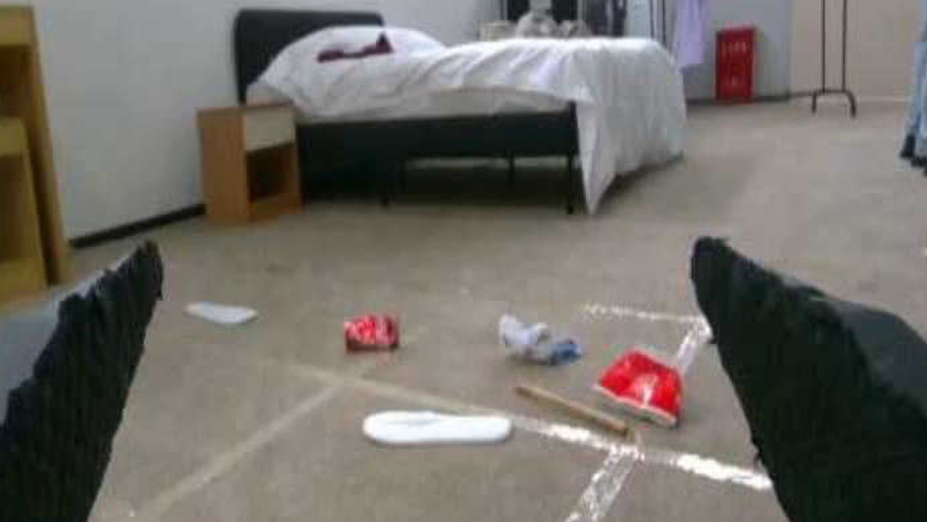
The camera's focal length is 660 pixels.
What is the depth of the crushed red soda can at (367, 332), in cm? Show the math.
Real size ≈ 13.4 cm
Endpoints: (344, 332), (398, 332)
Apparent size = 398 - 344 = 54 px
Depth = focal length × real size / apparent size = 660 × 13.4 / 54 = 163.8 cm
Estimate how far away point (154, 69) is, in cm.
337.7
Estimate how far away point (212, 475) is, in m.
1.162
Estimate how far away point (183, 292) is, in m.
2.251
